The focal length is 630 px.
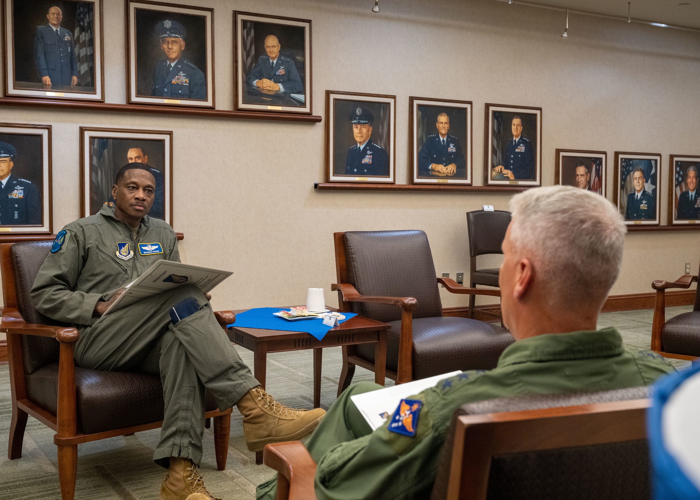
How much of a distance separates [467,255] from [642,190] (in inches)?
107

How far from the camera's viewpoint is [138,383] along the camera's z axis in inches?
104

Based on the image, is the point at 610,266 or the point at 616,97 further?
the point at 616,97

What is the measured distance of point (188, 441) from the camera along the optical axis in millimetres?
2508

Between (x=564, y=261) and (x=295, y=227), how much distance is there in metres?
5.06

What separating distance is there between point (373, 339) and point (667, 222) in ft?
20.6

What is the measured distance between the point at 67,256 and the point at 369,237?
1946 millimetres

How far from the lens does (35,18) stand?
5.08 metres

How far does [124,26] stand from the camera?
211 inches

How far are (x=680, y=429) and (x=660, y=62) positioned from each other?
9056mm

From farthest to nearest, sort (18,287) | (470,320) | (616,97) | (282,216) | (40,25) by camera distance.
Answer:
1. (616,97)
2. (282,216)
3. (40,25)
4. (470,320)
5. (18,287)

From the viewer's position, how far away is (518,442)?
0.86 metres

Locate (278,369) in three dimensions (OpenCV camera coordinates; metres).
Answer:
(-0.58, 0.96, 5.05)

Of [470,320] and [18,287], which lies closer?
[18,287]

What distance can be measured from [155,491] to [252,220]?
11.6 ft

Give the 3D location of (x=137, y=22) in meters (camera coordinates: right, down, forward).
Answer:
(-1.82, -1.94, 5.38)

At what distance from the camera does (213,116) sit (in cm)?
573

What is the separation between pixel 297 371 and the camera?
497 cm

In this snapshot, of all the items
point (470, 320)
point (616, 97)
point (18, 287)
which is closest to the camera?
point (18, 287)

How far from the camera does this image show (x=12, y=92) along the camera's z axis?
197 inches

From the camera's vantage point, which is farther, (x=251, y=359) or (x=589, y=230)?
(x=251, y=359)

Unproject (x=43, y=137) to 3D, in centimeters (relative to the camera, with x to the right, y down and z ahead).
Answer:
(-252, -92, 517)

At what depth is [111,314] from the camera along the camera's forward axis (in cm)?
280
